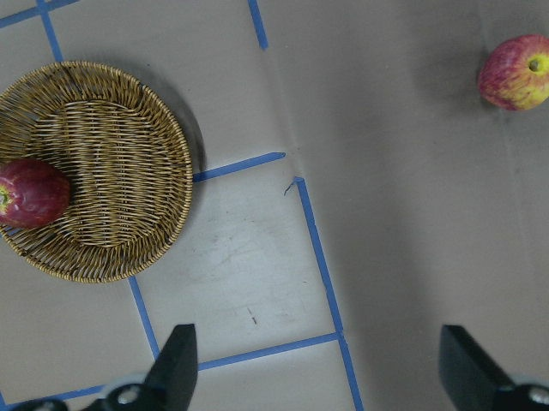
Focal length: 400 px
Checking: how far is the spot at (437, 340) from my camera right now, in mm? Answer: About 484 millimeters
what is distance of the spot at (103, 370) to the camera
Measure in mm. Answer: About 512 millimeters
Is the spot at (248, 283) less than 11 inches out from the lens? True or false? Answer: False
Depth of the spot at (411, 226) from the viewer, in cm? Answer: About 46.8 centimeters
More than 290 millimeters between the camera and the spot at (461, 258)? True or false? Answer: True
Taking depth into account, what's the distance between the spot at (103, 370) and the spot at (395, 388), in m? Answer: About 0.373 meters
